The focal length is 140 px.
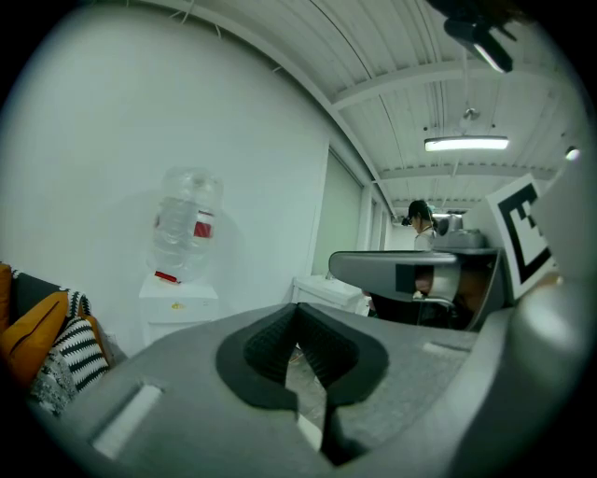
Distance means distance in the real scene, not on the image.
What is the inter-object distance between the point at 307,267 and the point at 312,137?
1.378m

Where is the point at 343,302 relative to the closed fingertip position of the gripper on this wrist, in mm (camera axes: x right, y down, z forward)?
(302, 396, 786)

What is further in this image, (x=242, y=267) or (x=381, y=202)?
(x=381, y=202)

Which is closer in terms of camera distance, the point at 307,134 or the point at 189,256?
the point at 189,256

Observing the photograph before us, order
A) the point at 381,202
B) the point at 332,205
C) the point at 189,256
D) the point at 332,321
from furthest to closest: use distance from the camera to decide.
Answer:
1. the point at 381,202
2. the point at 332,205
3. the point at 189,256
4. the point at 332,321

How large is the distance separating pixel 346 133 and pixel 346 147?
288mm

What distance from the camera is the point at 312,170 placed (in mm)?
1357

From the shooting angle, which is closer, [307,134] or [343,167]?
[307,134]

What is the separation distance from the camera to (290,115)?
1109 millimetres

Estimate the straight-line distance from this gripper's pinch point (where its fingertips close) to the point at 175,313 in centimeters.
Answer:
56.2

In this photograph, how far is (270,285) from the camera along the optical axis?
1.059m

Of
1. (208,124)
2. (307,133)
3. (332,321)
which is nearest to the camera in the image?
(332,321)

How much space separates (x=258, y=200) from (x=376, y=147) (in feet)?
7.697

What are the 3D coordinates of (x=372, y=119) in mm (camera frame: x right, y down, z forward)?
(1031, -1644, 1494)

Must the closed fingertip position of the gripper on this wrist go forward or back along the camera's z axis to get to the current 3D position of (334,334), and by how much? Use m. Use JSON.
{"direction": "back", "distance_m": 0.040}

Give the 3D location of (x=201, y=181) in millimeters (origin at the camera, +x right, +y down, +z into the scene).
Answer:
(-387, -221, 480)

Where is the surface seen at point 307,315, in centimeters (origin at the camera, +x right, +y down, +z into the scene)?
(0.6, 5.7, 9.5)

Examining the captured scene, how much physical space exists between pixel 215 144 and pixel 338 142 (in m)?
1.710

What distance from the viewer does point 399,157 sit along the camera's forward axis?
2.071 metres

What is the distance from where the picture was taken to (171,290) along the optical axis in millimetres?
389

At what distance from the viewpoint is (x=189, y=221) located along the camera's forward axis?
441 mm

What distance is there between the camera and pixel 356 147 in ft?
6.298

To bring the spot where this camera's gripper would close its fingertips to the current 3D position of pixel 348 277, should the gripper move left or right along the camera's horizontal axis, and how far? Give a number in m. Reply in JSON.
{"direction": "right", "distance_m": 0.034}

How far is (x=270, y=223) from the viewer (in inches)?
41.04

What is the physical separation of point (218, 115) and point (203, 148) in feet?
0.919

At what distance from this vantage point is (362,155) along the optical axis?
206.8 cm

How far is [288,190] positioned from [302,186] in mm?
189
